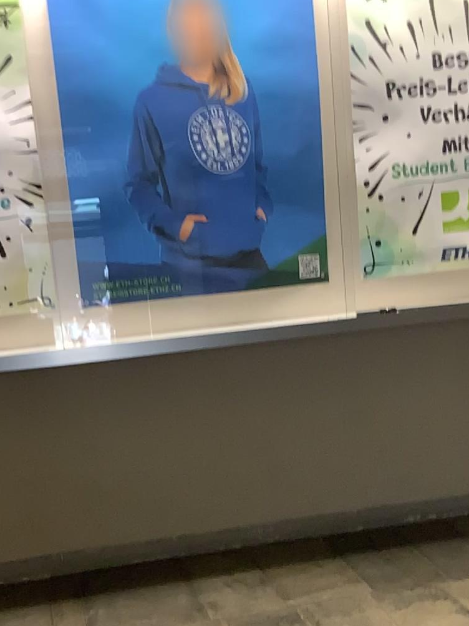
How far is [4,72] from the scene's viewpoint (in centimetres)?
309

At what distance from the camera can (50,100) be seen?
3.12 metres

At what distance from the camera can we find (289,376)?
3.43 meters

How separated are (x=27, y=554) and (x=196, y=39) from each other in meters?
1.76

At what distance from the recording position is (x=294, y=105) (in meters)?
3.29

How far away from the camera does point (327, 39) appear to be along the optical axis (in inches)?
130

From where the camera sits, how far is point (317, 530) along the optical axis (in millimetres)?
3464

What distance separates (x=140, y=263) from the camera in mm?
3231

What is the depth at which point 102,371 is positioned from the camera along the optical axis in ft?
10.8

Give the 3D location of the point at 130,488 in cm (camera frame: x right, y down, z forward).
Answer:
(-35, 59, 334)

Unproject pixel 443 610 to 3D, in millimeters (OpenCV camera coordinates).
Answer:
(589, 834, 2758)

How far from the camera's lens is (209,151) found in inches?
128

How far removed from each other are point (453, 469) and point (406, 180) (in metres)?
1.05

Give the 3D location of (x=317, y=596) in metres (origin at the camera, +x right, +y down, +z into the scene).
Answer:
(0.25, 0.85, 2.94)
